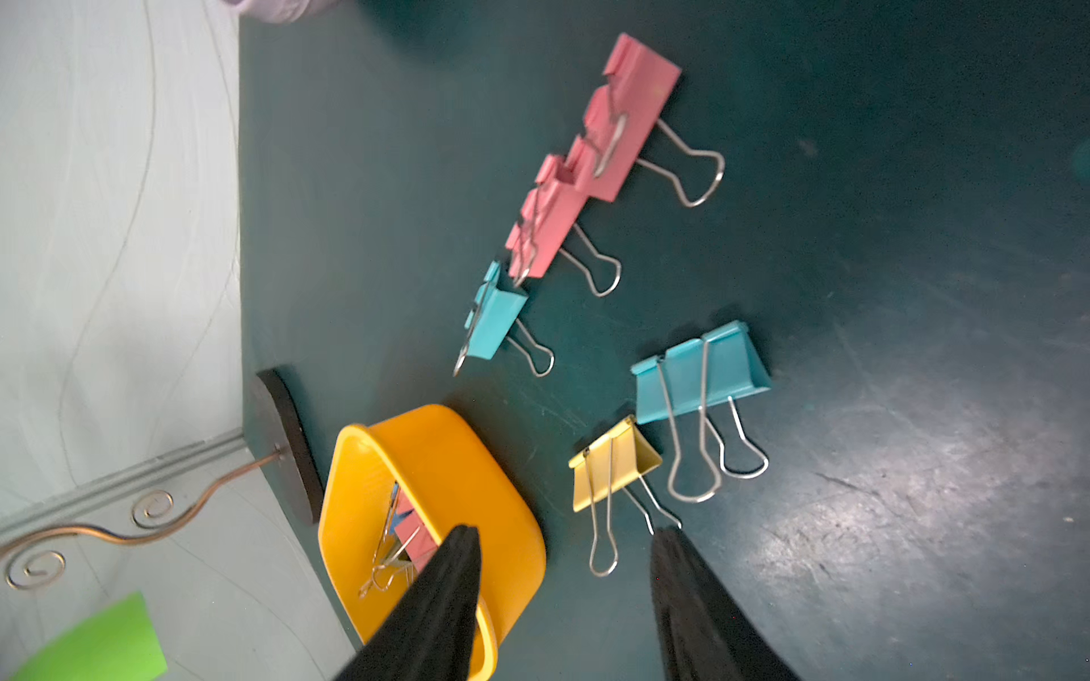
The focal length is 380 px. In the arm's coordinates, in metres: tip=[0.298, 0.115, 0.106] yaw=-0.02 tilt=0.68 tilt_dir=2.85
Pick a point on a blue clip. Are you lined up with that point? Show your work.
Blue clip: at (709, 372)
Going straight down, the gripper lands at: (679, 416)
Error right in the image ≈ 0.010 m
Error up in the image ≈ 0.019 m
Image right, in the arm's axes = (cos(yaw), sin(yaw)) = (cos(-0.02), sin(-0.02)) = (1.000, -0.020)
Image up, in the arm's axes = (-sin(yaw), cos(yaw)) = (0.020, 1.000)
Move = error right · image right + error up · image up = 0.010 · (1.000, -0.020) + 0.019 · (0.020, 1.000) = (0.010, 0.019) m
Target = tip + move = (0.298, 0.115) + (0.010, 0.019) = (0.308, 0.134) m
Distance to move = √(0.010² + 0.019²) = 0.021 m
Lined up (within 0.02 m)? 0.021 ≥ 0.02, so no
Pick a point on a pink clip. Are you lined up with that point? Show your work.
Pink clip: at (619, 121)
Going straight down, the gripper lands at: (679, 416)
Error right in the image ≈ -0.034 m
Error up in the image ≈ 0.106 m
Image right, in the arm's axes = (cos(yaw), sin(yaw)) = (cos(-0.02), sin(-0.02)) = (1.000, -0.020)
Image up, in the arm's axes = (-sin(yaw), cos(yaw)) = (0.020, 1.000)
Move = error right · image right + error up · image up = -0.034 · (1.000, -0.020) + 0.106 · (0.020, 1.000) = (-0.032, 0.107) m
Target = tip + move = (0.298, 0.115) + (-0.032, 0.107) = (0.266, 0.222) m
Distance to move = √((-0.032)² + 0.107²) = 0.112 m
Lined up (within 0.02 m)? 0.112 ≥ 0.02, so no
